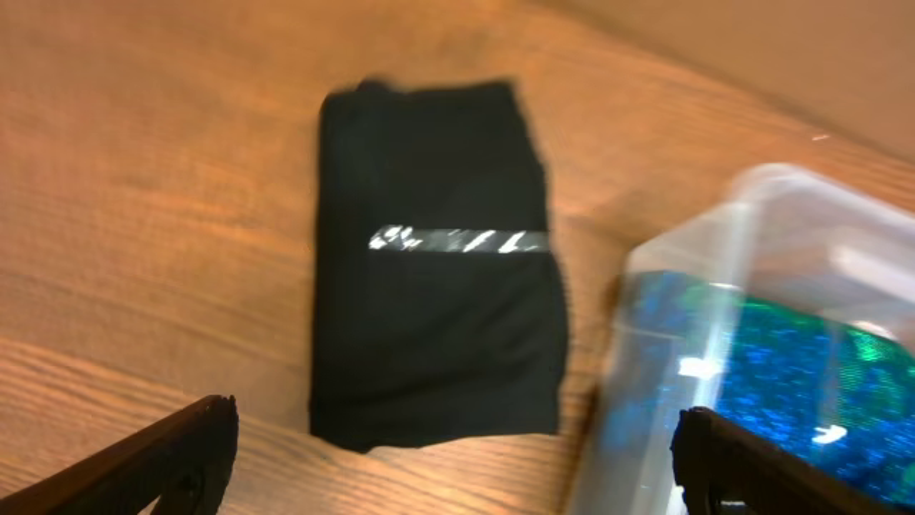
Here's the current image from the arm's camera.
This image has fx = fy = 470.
Question: Suppose you drive the end effector forward by 40 cm. Would you still come up short of the black garment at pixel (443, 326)? Write 1 for yes and 0 for no.
Answer: 0

Question: The black garment sits on which side of the fingers, left or right?
Answer: left

